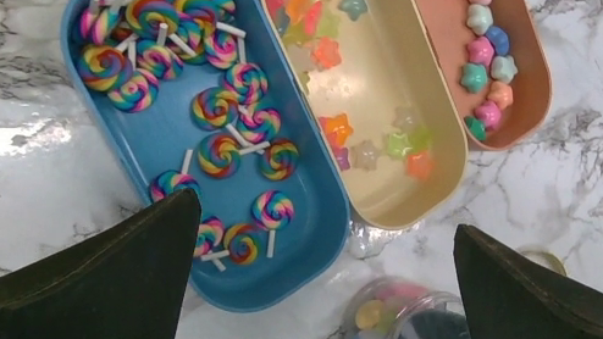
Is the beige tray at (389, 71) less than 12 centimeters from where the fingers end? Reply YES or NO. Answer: NO
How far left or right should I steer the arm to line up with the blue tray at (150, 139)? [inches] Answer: left by 4.0 inches
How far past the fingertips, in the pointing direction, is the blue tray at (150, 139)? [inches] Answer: roughly 4.2 inches
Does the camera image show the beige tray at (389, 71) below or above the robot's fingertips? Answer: above
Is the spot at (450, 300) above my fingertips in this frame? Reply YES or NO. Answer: NO
